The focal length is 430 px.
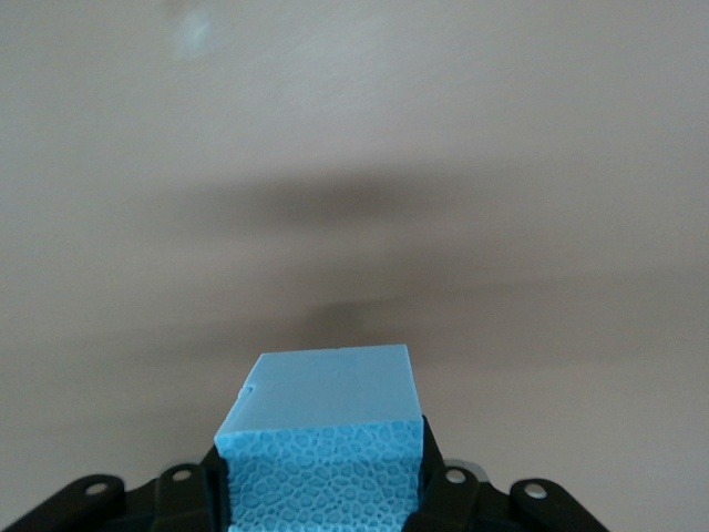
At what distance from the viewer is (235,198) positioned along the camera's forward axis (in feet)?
0.77

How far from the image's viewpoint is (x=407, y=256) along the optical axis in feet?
0.82

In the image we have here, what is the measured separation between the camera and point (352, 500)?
12.4 cm

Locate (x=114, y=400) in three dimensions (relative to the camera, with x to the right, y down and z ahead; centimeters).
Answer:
(-15.9, 8.5, 27.8)

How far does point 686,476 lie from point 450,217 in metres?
0.28

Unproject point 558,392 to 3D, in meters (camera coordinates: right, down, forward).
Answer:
(0.136, 0.082, 0.288)

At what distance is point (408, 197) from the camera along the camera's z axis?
237mm

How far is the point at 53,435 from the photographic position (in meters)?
0.29

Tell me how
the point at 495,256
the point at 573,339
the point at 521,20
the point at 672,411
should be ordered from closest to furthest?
1. the point at 521,20
2. the point at 495,256
3. the point at 573,339
4. the point at 672,411

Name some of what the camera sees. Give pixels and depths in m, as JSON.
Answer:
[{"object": "block", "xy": [321, 438], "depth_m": 0.122}]

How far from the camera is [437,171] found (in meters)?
0.23

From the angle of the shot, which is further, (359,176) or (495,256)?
(495,256)

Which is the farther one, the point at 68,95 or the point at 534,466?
the point at 534,466

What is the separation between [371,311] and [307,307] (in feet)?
0.13

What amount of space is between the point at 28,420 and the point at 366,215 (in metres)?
0.26

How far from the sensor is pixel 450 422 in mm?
293

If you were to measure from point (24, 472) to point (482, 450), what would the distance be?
0.32 meters

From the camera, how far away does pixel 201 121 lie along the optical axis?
0.717ft
